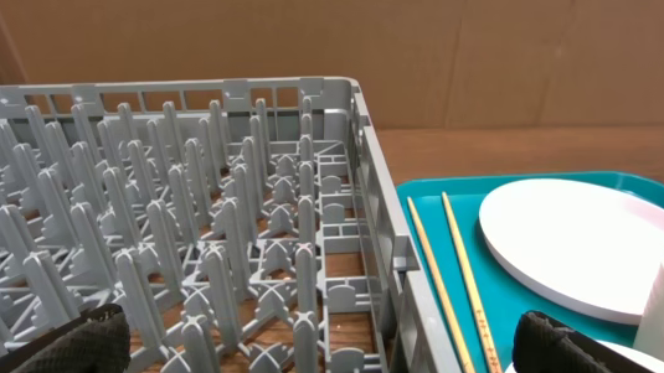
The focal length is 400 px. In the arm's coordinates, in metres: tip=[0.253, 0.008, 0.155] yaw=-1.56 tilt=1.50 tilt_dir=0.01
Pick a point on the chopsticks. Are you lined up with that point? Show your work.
Chopsticks: pixel (469, 285)
Where the gripper would land if it went straight down: below the image
Gap right in the image: about 0.115 m
Gap up in the image: about 0.173 m
Image right, in the arm's axes = (cos(yaw), sin(yaw)) = (cos(-1.56), sin(-1.56)) = (0.011, -1.000)
Image up, in the arm's axes = (-sin(yaw), cos(yaw)) = (1.000, 0.011)
Move = gap right * image right + gap up * image up = 0.115 * (0.011, -1.000) + 0.173 * (1.000, 0.011) = (0.174, -0.113) m
New position = tip + move = (0.253, 0.008) + (0.174, -0.113) = (0.427, -0.105) m
Distance to move = sqrt(0.174^2 + (-0.113)^2) = 0.207 m
Lined up (within 0.02 m)? 0.207 >= 0.02, so no
